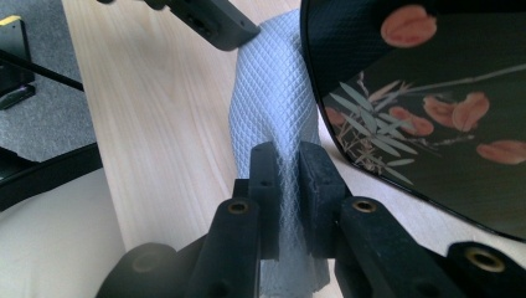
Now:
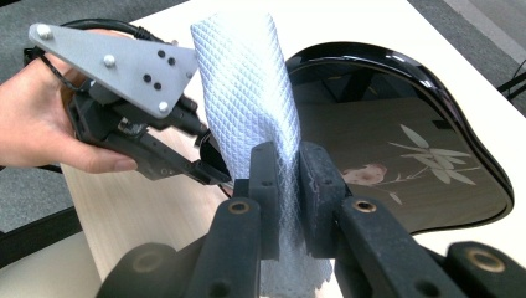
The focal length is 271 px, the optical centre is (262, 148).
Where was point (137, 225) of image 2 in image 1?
[174, 164]
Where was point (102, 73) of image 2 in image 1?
out of view
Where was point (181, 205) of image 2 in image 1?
hidden
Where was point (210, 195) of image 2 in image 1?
hidden
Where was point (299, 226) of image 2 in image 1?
moved
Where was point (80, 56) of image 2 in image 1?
out of view
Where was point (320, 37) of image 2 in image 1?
out of view
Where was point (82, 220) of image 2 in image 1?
[101, 149]
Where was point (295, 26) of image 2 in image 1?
out of view
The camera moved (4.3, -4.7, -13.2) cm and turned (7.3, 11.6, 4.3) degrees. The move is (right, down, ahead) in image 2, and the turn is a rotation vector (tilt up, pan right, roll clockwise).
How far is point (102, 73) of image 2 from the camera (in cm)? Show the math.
Same point in image 1: out of view, so can't triangulate
Depth by eye ~ 13.8 cm
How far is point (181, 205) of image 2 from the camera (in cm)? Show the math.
Same point in image 1: hidden, so can't triangulate
Depth by eye ~ 32.4 cm
